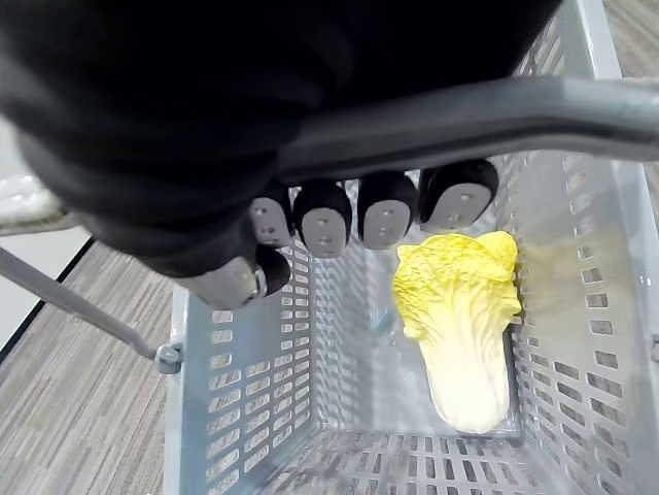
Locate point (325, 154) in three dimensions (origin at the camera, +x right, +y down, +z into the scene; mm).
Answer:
(1, -25, 73)

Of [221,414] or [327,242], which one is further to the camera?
[221,414]

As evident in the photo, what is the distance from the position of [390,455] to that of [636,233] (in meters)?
0.24

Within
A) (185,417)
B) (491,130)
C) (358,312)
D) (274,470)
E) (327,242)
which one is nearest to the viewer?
(491,130)

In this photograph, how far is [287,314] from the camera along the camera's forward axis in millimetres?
307

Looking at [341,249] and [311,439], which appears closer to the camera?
[341,249]

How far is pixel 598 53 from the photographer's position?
0.13 m

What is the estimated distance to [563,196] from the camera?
6.26 inches

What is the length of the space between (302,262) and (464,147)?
28.9cm

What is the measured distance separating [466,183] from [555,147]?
0.74 inches

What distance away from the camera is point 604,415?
0.458ft

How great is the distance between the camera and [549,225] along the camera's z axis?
0.18 m

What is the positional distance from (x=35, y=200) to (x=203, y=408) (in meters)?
0.15

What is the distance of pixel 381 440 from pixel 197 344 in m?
0.20

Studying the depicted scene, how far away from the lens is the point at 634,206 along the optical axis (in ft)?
0.38

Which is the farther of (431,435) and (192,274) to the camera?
(431,435)

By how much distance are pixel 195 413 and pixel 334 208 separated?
0.532 feet

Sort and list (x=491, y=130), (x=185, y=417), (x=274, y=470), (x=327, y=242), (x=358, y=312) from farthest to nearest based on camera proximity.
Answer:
1. (x=358, y=312)
2. (x=274, y=470)
3. (x=185, y=417)
4. (x=327, y=242)
5. (x=491, y=130)

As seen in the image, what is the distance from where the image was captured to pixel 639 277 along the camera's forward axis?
11.5cm

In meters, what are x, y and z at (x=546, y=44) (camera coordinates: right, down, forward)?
(0.122, -0.117, 0.168)

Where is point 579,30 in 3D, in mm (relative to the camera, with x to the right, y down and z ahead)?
(117, -104, 139)

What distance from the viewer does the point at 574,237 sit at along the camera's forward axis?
0.15 meters

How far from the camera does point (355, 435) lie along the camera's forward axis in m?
0.30
